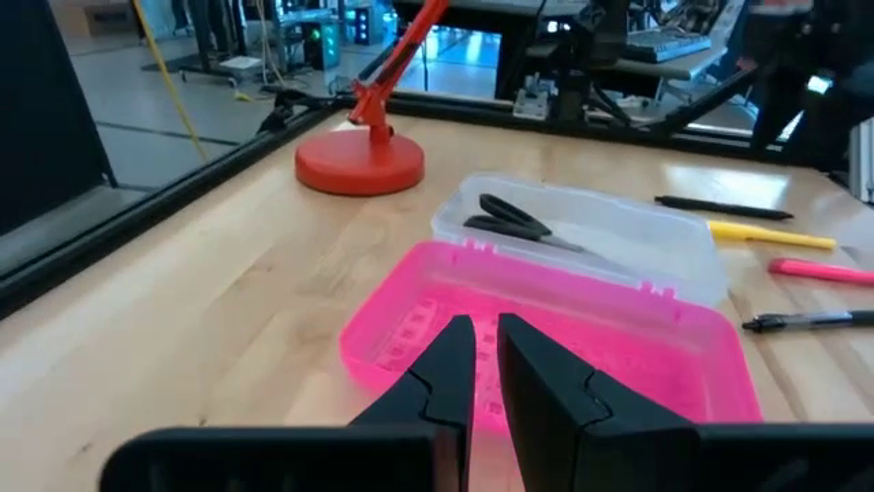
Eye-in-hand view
To push the black pen at <766, 323> off the farther of the photo's left and right edges, which side of it do I poke, left or right?
right

Would it be wrong to say the gripper is to the left of the black-handled scissors at <508, 220> in the wrist camera image?
no

If this photo were cropped to just its left half, would most of the black pen at <766, 323> survive the crop?
no

If the camera were rotated 180 degrees about its viewing axis, would the black-handled scissors at <508, 220> appear to the right of the gripper?
no

